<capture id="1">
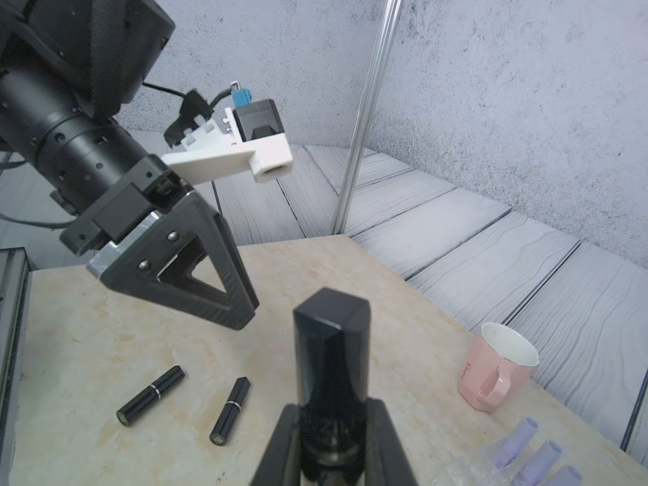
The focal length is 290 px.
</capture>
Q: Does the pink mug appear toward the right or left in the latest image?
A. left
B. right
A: B. right
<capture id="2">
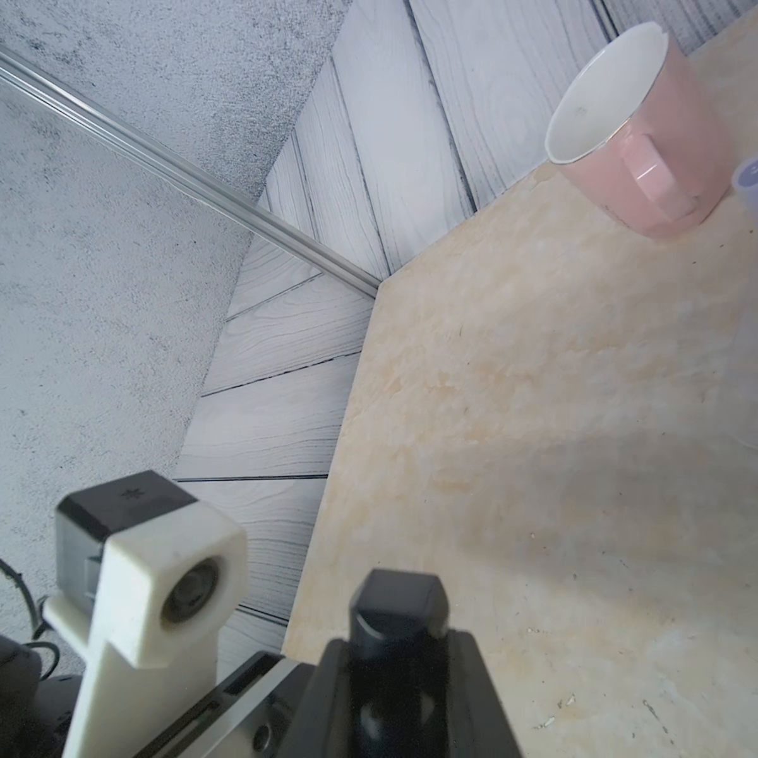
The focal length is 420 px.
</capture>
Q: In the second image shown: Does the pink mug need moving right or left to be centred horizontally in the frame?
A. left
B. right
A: A. left
